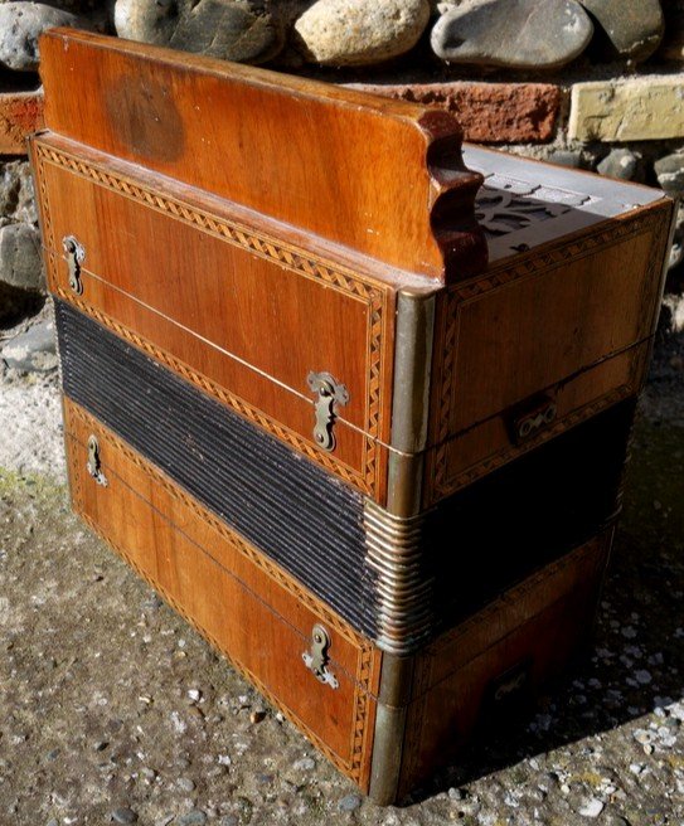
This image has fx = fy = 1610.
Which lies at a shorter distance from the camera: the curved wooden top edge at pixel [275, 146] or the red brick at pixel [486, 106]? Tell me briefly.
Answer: Should be the curved wooden top edge.
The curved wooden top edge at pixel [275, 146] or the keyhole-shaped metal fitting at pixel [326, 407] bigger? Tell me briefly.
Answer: The curved wooden top edge is bigger.
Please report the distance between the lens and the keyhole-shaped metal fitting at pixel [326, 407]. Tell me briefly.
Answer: About 35.0 inches.
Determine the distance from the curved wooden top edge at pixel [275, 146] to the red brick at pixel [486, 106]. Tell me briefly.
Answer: 18.6 inches
